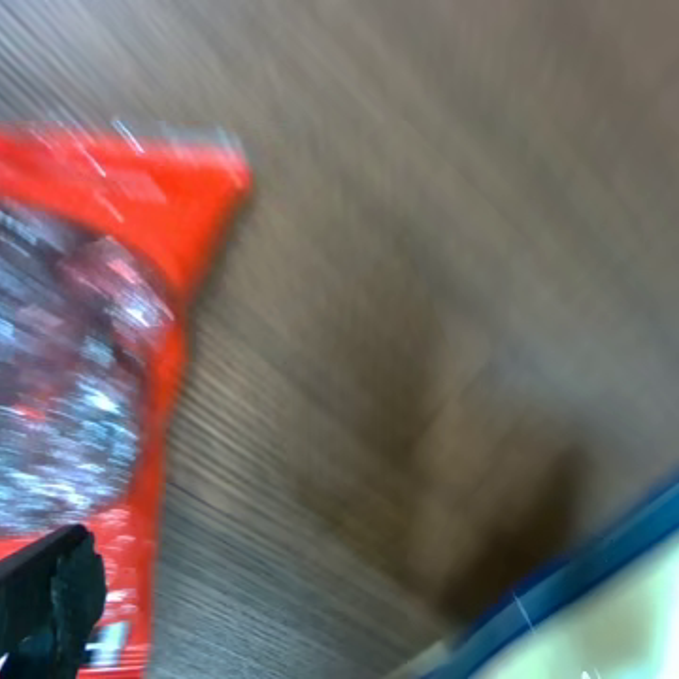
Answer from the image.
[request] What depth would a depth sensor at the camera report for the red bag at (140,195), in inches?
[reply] 5.2 in
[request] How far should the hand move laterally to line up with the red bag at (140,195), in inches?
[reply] left 2.3 in
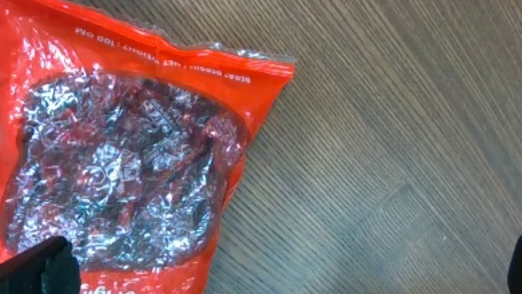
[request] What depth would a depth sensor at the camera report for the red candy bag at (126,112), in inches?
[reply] 6.0 in
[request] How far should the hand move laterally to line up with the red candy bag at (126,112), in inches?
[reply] left 2.3 in
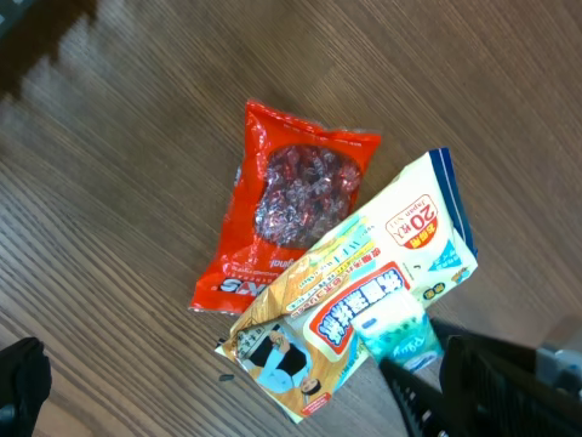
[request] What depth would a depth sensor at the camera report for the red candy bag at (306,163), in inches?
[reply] 10.9 in
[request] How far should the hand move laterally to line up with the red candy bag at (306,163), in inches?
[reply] right 1.7 in
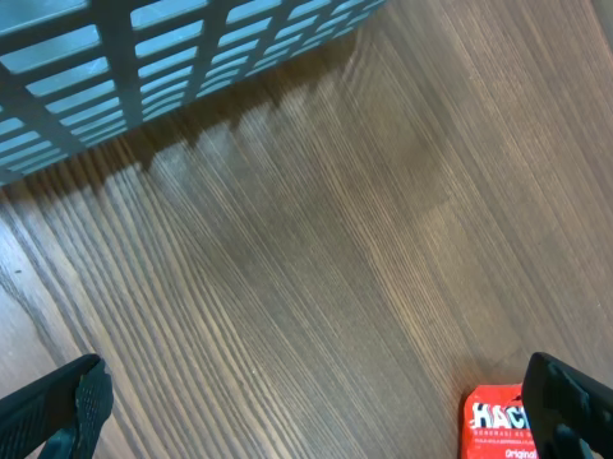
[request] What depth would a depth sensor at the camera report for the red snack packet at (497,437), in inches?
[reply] 14.1 in
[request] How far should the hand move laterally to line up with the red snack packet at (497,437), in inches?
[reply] right 6.2 in
